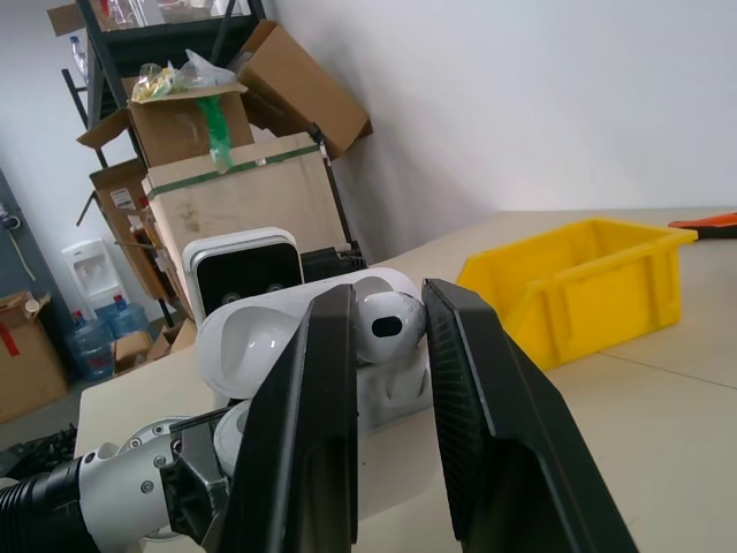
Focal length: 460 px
[request] Estimate the true distance between the spot at (x=209, y=73) and the tiny smooth earbud at (x=387, y=327). [mm]
[reply] About 1033 mm, straight-line.
[request] Estimate the true distance between the spot at (x=75, y=491) and the spot at (x=616, y=379). [mm]
[reply] About 373 mm, straight-line.
[request] Estimate the true distance between the spot at (x=206, y=151) and the spot at (x=150, y=516). [mm]
[reply] About 931 mm, straight-line.
